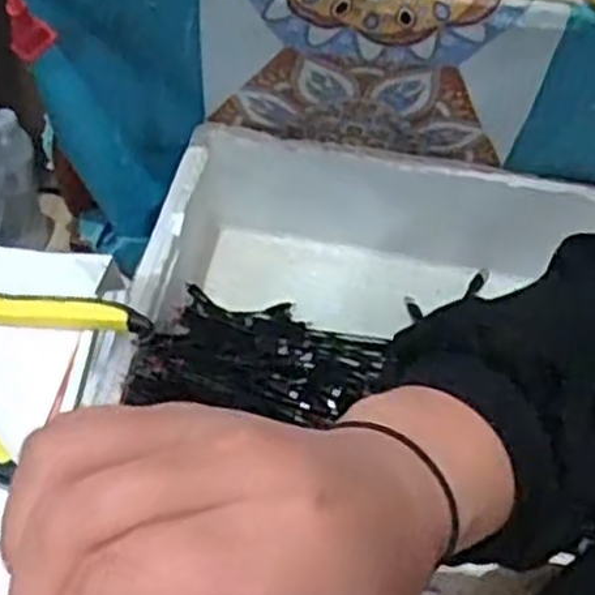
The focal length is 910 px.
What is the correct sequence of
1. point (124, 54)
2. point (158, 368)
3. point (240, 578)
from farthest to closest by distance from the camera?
point (124, 54) > point (158, 368) > point (240, 578)

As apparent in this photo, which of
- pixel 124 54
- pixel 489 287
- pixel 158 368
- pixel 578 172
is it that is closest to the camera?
pixel 158 368

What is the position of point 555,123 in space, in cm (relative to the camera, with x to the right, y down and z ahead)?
(25.1, -17.1, 89.7)

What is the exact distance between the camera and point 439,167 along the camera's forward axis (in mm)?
953

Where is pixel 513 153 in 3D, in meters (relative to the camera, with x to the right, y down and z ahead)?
(0.221, -0.149, 0.940)

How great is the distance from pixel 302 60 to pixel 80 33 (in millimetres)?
209

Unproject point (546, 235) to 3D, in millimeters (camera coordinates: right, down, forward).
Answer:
(264, -68, 988)

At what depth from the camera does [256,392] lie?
2.480 ft

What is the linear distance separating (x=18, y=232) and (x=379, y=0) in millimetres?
563

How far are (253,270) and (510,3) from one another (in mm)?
403

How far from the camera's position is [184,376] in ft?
2.477

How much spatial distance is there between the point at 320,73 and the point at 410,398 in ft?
1.946

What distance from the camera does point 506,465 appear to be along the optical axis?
303 mm

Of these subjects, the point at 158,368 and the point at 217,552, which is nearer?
the point at 217,552

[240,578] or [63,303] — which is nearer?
[240,578]

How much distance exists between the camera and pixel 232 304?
984mm

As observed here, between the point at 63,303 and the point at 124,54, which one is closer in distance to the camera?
the point at 63,303

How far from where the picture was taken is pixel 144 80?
0.876 m

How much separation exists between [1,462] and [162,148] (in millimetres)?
567

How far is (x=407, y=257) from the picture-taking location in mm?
1039

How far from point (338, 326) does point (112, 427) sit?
776mm

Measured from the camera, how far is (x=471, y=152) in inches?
37.17

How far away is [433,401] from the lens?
31.3 cm
